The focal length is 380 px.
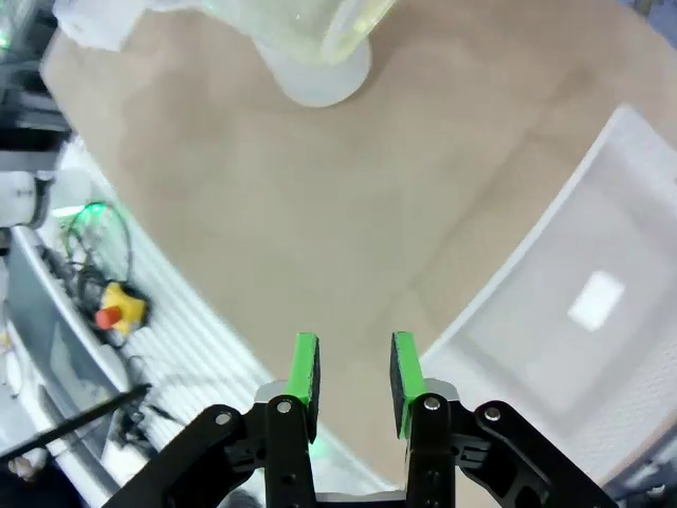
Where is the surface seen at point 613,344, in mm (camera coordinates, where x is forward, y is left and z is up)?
(304, -266, -81)

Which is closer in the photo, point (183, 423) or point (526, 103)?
point (526, 103)

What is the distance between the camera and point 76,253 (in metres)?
0.731

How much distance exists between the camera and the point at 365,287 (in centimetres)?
38.7

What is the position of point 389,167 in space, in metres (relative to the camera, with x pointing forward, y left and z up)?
(0.365, -0.047, 0.091)

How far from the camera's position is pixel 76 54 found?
524mm

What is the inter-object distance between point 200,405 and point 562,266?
0.660 meters

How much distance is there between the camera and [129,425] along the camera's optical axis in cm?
72.6

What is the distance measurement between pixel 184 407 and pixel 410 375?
2.331 feet

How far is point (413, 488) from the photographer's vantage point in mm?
78

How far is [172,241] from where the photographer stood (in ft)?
1.546

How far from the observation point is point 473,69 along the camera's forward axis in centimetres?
32.6

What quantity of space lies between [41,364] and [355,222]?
103.5cm

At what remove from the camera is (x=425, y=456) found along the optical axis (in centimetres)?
8.7

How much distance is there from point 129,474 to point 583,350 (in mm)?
1010

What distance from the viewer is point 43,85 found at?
4.891ft

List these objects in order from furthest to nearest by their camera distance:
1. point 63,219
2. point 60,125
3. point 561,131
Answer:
point 60,125, point 63,219, point 561,131

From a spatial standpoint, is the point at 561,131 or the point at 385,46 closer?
the point at 561,131

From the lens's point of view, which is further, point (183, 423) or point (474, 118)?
point (183, 423)

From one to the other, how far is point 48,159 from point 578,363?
2.680 meters

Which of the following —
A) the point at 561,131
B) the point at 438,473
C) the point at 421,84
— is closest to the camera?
the point at 438,473

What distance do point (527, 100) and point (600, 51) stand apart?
0.344 ft

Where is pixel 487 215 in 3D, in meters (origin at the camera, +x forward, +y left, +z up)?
(0.339, -0.135, 0.043)
